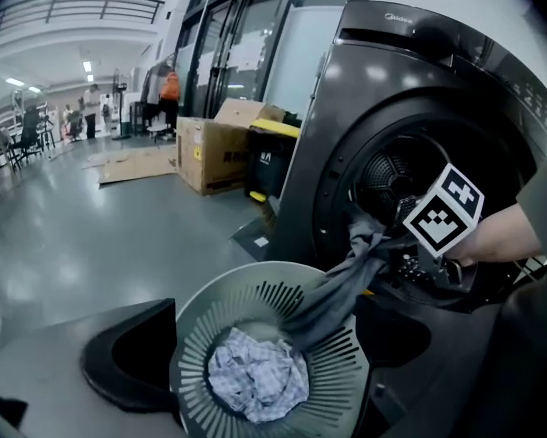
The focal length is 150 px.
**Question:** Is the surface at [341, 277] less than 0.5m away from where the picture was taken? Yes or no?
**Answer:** yes

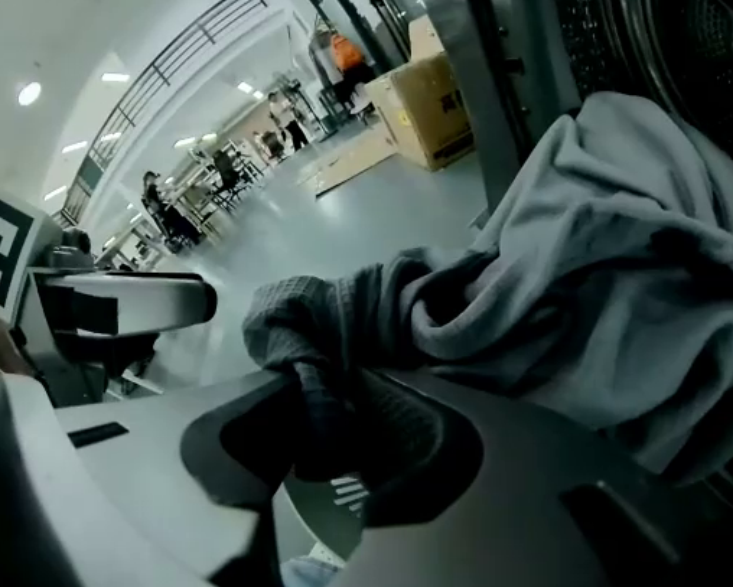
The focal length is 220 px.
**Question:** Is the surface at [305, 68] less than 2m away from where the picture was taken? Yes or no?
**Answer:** no

